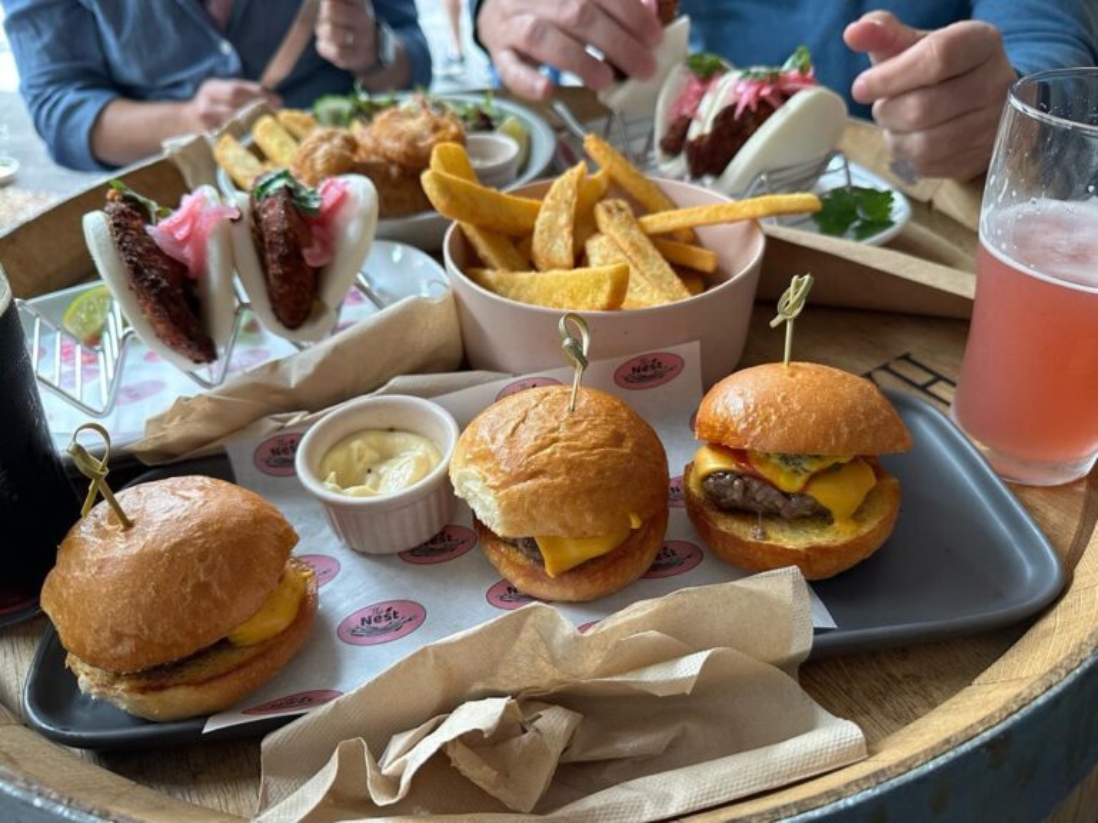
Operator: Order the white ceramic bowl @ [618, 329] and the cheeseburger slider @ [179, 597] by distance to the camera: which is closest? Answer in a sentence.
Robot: Looking at the white ceramic bowl @ [618, 329] and the cheeseburger slider @ [179, 597], the camera sits closer to the cheeseburger slider.
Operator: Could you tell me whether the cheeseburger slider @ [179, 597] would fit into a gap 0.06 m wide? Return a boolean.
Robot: false
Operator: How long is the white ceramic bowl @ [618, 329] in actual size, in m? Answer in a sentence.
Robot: Judging from the image, the white ceramic bowl @ [618, 329] is about 0.121 m long.
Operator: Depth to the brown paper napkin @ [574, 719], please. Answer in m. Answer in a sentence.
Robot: The distance from the camera to the brown paper napkin @ [574, 719] is 0.416 m.
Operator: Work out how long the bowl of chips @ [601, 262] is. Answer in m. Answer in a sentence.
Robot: The longest visible dimension of the bowl of chips @ [601, 262] is 0.132 m.
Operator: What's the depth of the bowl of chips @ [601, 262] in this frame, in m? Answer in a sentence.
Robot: The distance between the lens and the bowl of chips @ [601, 262] is 0.554 m.
